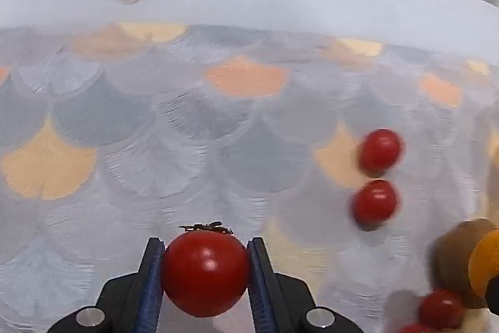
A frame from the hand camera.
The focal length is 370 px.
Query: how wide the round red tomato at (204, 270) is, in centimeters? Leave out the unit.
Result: 2.8
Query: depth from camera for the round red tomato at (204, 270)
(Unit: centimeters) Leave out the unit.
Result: 10.5
